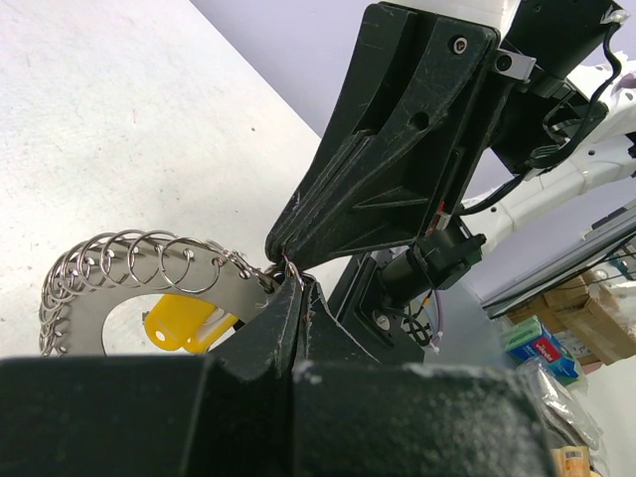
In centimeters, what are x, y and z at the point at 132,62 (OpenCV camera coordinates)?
(-22.8, -22.5, 48.2)

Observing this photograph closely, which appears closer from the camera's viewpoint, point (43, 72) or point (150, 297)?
point (150, 297)

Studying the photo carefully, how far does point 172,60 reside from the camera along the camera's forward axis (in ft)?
1.808

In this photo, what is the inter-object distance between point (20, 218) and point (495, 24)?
12.34 inches

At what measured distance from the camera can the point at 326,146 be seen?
171 mm

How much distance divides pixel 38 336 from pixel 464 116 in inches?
10.64

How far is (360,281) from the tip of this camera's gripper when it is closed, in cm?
39.7

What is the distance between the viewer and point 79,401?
0.031 m

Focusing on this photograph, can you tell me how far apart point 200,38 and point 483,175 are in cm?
56.6

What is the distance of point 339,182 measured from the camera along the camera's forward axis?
0.160m

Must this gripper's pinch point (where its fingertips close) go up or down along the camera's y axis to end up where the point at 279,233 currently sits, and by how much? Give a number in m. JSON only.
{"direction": "up", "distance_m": 0.021}

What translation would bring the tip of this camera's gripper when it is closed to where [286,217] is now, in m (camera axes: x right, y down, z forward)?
(-0.007, -0.028, 0.015)

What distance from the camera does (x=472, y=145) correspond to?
186 millimetres

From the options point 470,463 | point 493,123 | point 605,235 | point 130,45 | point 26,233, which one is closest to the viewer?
point 470,463

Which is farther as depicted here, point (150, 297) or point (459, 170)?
point (150, 297)

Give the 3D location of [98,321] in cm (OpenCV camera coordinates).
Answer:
(-9.0, 3.3, 16.1)

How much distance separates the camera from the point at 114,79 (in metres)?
0.437

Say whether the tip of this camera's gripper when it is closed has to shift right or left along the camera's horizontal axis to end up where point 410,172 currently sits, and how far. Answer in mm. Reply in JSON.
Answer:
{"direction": "right", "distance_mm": 51}

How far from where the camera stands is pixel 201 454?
0.037 m

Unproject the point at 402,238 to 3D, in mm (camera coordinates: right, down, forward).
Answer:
(44, -3, 198)

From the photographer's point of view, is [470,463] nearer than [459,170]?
Yes

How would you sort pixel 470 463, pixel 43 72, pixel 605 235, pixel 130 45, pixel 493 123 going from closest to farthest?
pixel 470 463 < pixel 493 123 < pixel 43 72 < pixel 130 45 < pixel 605 235

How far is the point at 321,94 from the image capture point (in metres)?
0.779

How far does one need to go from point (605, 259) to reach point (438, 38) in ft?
2.407

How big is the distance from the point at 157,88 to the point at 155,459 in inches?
20.98

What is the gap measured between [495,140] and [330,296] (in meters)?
0.279

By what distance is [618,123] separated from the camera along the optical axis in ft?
1.082
